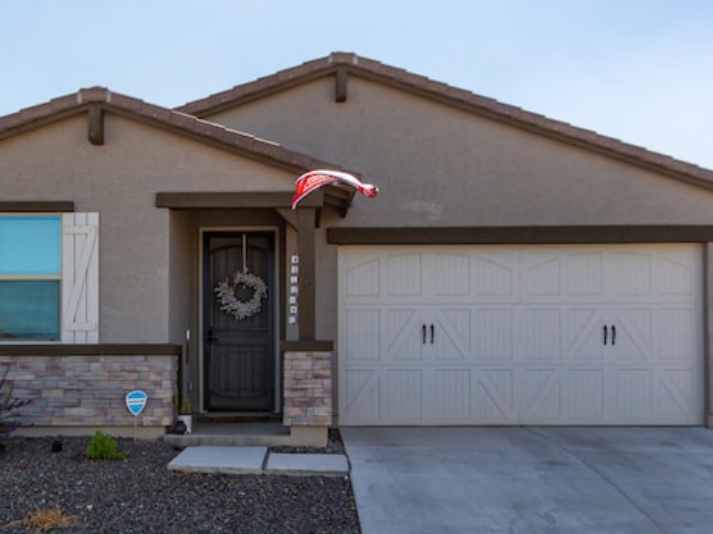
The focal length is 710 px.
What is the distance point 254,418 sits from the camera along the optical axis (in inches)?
356

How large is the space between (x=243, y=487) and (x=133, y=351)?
2270 mm

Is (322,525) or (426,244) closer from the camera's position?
(322,525)

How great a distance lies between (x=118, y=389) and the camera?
25.4ft

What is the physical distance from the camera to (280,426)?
27.7 feet

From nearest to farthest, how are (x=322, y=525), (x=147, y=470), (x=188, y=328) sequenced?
(x=322, y=525), (x=147, y=470), (x=188, y=328)

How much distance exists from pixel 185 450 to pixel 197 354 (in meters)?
2.25

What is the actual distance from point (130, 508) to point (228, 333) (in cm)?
398

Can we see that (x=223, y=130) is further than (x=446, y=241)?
No

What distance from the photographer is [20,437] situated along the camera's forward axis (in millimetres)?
7696

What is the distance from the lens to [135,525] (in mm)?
5411

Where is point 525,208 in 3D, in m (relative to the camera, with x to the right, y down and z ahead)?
(2.23, -0.78, 9.55)

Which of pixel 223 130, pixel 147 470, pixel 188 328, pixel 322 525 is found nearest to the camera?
pixel 322 525

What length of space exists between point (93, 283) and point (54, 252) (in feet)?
1.98

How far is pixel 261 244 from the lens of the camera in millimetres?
9584

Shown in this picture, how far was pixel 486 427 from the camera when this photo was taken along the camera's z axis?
9.28m

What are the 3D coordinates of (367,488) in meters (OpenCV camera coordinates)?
(0.09, 1.99, 6.44)

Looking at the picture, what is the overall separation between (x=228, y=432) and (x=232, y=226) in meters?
2.79

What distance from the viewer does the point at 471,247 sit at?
9506 millimetres

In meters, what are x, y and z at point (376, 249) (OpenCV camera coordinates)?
(0.26, -0.23, 9.40)

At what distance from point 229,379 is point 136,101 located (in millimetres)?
3865

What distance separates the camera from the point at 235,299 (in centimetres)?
950

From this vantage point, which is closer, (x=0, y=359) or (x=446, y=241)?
(x=0, y=359)
